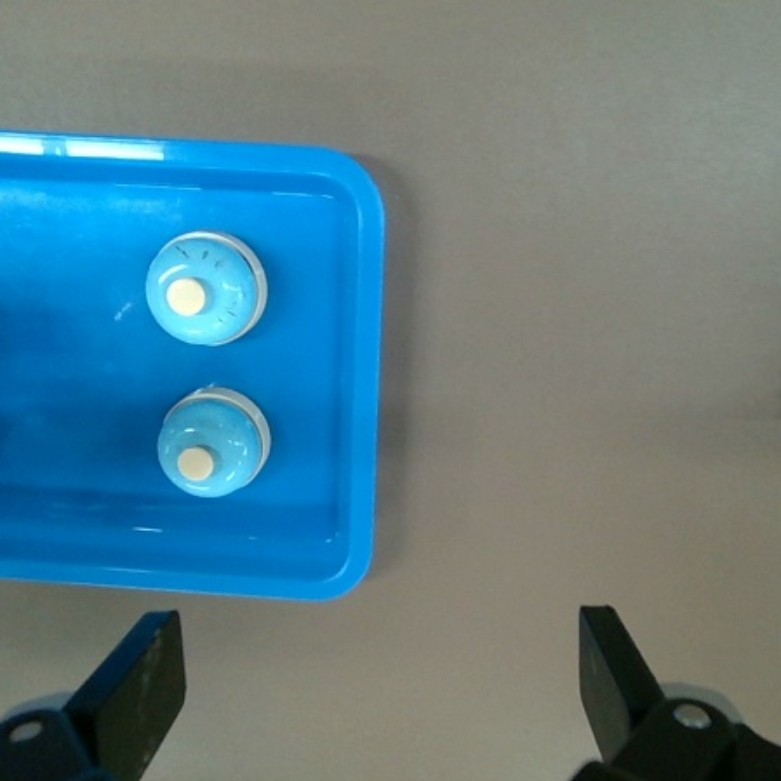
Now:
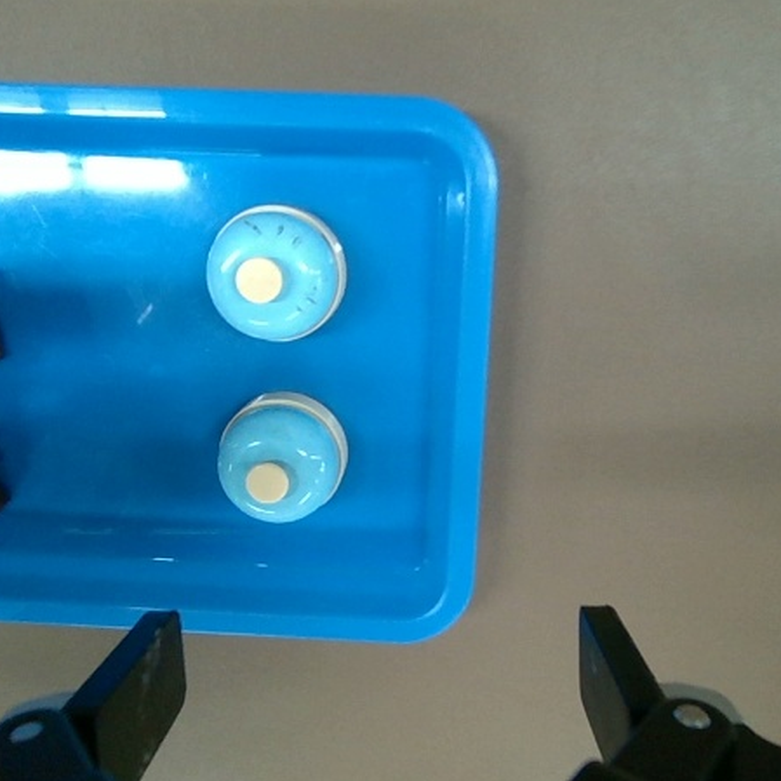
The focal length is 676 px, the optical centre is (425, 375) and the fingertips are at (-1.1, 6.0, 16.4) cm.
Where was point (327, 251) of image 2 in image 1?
[247, 271]
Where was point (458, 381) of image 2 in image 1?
[355, 381]
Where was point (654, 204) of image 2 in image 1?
[526, 234]
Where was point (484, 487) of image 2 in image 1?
[386, 470]
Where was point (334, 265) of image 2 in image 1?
[254, 282]
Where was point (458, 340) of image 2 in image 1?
[354, 346]
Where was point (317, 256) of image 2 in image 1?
[237, 276]
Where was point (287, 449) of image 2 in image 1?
[213, 436]
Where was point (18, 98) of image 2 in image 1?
out of view
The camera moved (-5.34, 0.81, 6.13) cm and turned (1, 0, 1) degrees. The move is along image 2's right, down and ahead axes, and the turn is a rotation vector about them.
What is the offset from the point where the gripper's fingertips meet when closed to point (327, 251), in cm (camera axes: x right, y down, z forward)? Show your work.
Match in image 1: (247, 271)
Lens distortion: small
With the camera's turn undone = (247, 271) rotated by (-1, 0, -1) degrees = (246, 286)
Disparity in x = 246 - 327 = -81 px
Pixels from centre = 246 - 425 = -179 px
Depth = (focal length · move right - pixels from centre · move ahead) / disparity = (676 · (-5.34) - (-179) · 6.13) / (-81) = (-3609.84 - (-1097.27)) / (-81) = -2512.57 / (-81) = 31.0 cm
Right of the camera = (x - centre x) · depth / focal length = (327 - 425) · 31.0 / 676 = -4.5 cm
Down from the camera = (y - centre y) · depth / focal length = (251 - 375) · 31.0 / 676 = -5.7 cm
Offset = (right, down, depth) - fingertips = (-4.5, -5.7, 31.0) - (-1.1, 6.0, 16.4) = (-3.4, -11.7, 14.6) cm
Between the fingers? no
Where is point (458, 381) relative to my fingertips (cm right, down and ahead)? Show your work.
Match in image 1: (355, 381)
Lens distortion: small
With the camera's turn undone = (355, 381) rotated by (-1, 0, -1) degrees = (355, 394)
Disparity in x = 355 - 458 = -103 px
Pixels from centre = 355 - 425 = -70 px
Depth = (focal length · move right - pixels from centre · move ahead) / disparity = (676 · (-5.34) - (-70) · 6.13) / (-103) = (-3609.84 - (-429.1)) / (-103) = -3180.74 / (-103) = 30.9 cm
Right of the camera = (x - centre x) · depth / focal length = (458 - 425) · 30.9 / 676 = 1.5 cm
Down from the camera = (y - centre y) · depth / focal length = (381 - 375) · 30.9 / 676 = 0.3 cm
Offset = (right, down, depth) - fingertips = (1.5, 0.3, 30.9) - (-1.1, 6.0, 16.4) = (2.6, -5.7, 14.5) cm
Between the fingers? no
